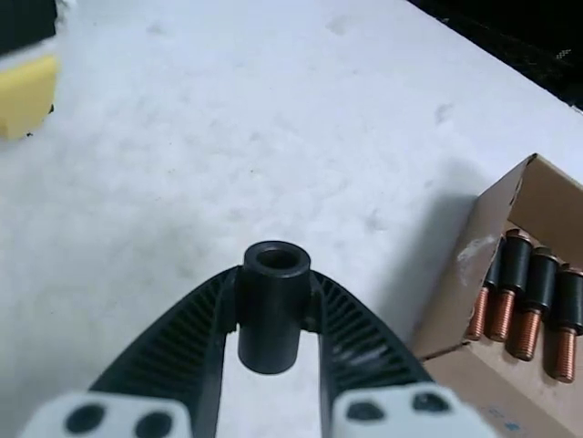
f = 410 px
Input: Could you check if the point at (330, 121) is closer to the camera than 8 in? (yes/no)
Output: No.
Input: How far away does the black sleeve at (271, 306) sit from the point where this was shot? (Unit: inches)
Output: About 5 in.
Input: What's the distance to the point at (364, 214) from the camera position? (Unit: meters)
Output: About 0.25 m.
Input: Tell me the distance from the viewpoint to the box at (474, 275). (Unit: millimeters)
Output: About 200 mm.
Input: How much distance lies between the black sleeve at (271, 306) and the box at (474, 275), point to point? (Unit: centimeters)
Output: About 13 cm.
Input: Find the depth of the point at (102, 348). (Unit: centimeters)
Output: About 18 cm.
